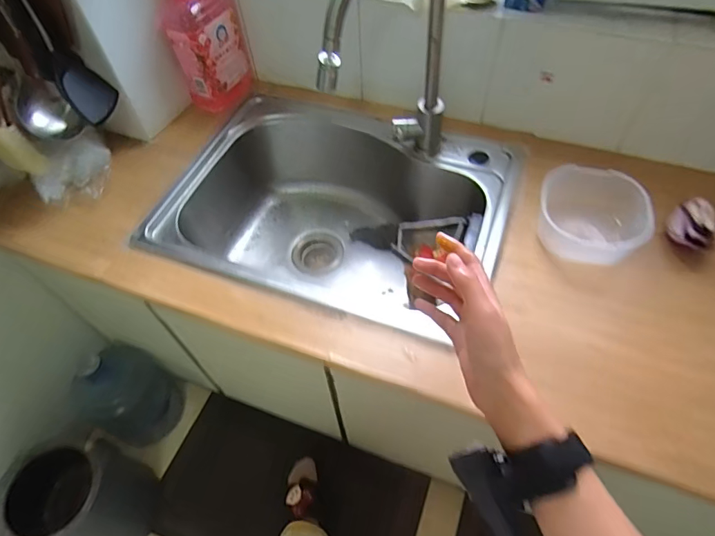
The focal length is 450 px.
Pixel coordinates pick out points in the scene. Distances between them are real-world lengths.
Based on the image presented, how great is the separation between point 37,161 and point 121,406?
2.032 feet

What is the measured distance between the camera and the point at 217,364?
1.252m

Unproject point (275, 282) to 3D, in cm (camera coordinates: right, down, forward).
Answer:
(-12.7, 2.3, 71.0)

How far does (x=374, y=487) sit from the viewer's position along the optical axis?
1180mm

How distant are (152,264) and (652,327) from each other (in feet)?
2.446

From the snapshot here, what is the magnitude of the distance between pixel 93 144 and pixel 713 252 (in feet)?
3.467

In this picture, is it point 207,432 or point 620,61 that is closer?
point 620,61

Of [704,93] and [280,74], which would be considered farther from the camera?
[280,74]

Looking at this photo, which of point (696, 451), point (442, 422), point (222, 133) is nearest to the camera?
point (696, 451)

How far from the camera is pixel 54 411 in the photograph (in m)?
1.182

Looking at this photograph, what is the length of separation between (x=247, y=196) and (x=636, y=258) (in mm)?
743

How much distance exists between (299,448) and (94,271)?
28.34 inches

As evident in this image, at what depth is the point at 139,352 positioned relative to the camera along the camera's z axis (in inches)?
44.42

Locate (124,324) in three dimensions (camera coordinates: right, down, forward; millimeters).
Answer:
(-643, 155, 1251)

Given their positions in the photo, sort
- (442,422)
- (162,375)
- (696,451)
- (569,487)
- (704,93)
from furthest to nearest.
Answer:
(162,375), (442,422), (704,93), (696,451), (569,487)

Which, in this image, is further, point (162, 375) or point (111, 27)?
point (162, 375)

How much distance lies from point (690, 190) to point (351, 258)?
2.025 ft

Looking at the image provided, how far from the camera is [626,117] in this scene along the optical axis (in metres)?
0.784

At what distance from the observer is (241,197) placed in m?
0.975

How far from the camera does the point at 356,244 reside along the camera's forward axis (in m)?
0.985

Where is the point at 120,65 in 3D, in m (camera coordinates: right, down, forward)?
(-0.406, -0.347, 0.779)

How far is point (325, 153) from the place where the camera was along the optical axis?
101.8 cm

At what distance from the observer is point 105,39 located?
73.6cm
